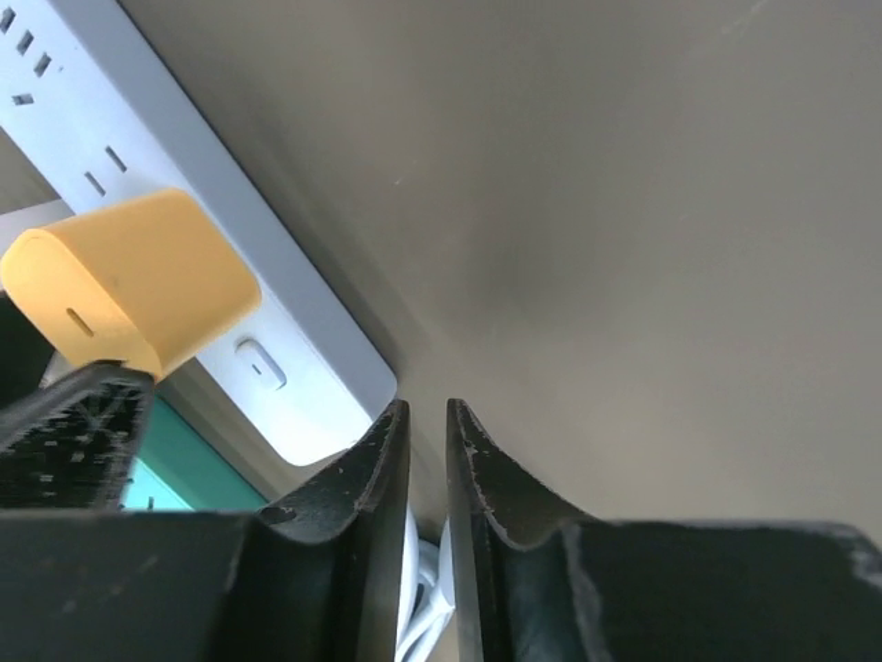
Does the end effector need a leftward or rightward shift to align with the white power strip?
Should be left.
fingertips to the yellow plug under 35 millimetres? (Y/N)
N
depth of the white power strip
Approximately 145 millimetres.
